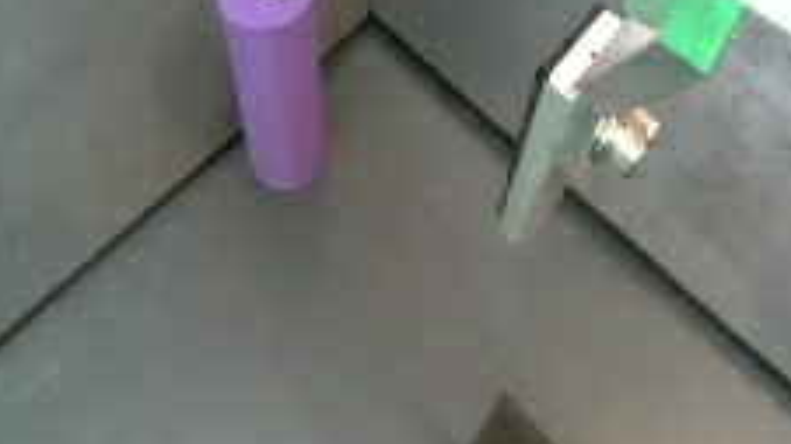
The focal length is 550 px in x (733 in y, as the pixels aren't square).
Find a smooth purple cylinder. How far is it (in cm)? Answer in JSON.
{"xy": [271, 40], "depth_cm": 27.5}
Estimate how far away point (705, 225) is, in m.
0.30
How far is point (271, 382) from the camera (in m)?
0.29
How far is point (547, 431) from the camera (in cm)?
28.0
